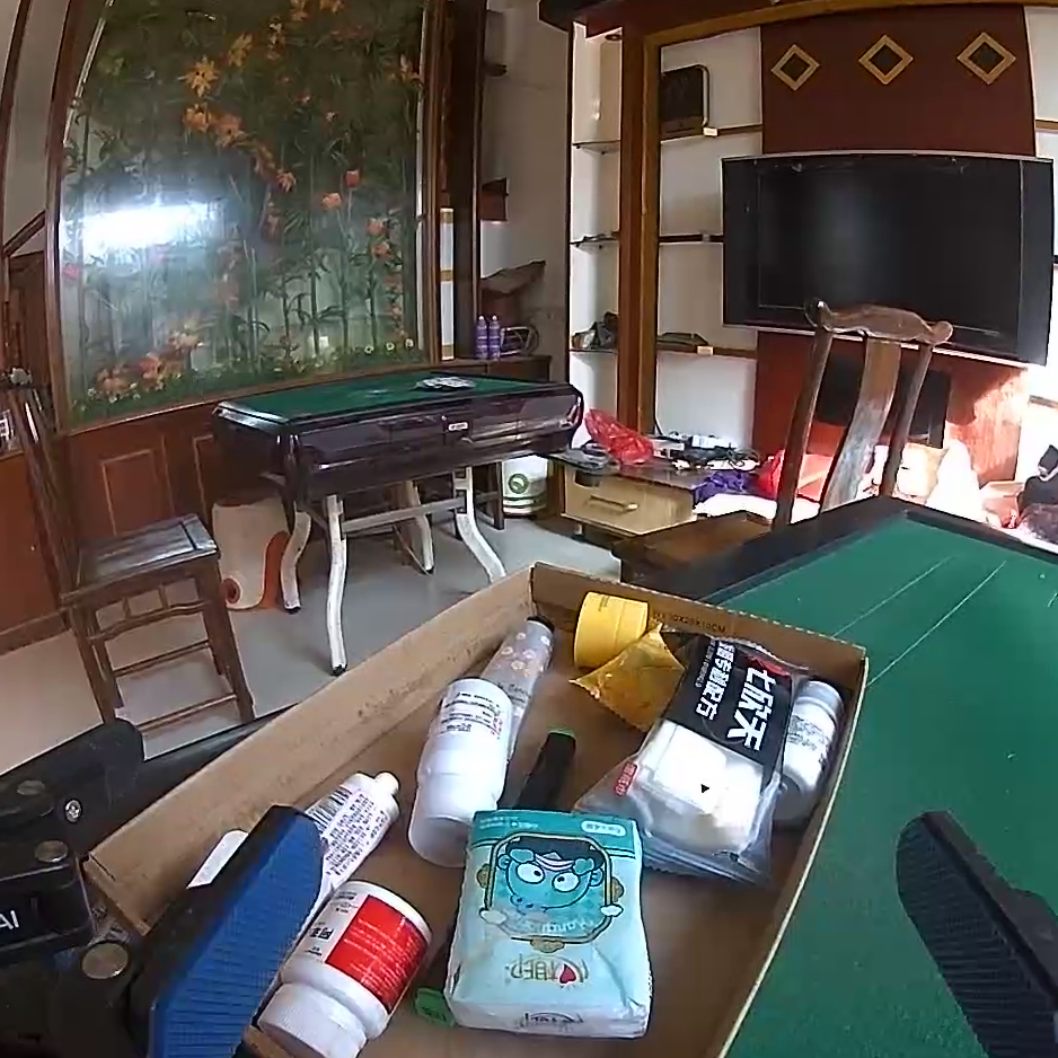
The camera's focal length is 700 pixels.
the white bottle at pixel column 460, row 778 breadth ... 1.3 inches
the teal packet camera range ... 6.8 inches
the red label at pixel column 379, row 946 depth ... 6.8 inches
